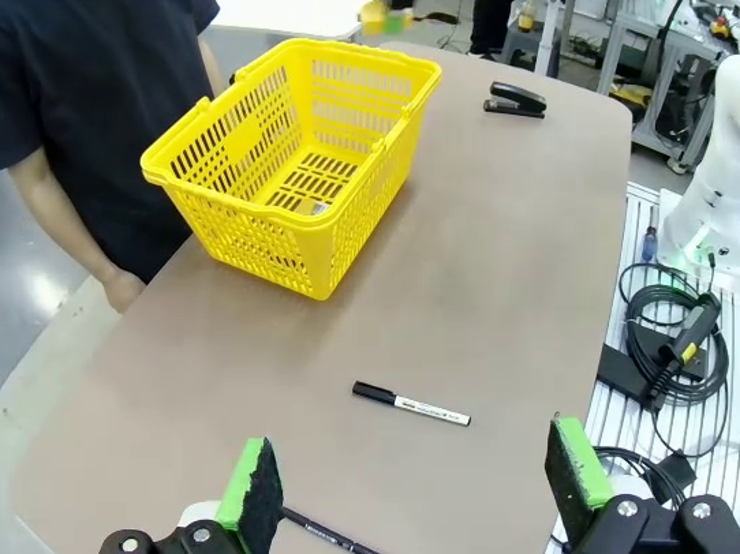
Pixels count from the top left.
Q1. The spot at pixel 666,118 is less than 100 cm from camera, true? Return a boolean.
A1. False

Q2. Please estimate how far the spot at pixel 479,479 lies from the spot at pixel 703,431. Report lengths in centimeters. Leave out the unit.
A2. 45.0

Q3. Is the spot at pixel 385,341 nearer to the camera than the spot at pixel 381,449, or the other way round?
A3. spot at pixel 381,449

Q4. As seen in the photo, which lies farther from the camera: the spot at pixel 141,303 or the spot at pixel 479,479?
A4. spot at pixel 141,303

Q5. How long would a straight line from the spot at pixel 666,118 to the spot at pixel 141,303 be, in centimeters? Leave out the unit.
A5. 258.2

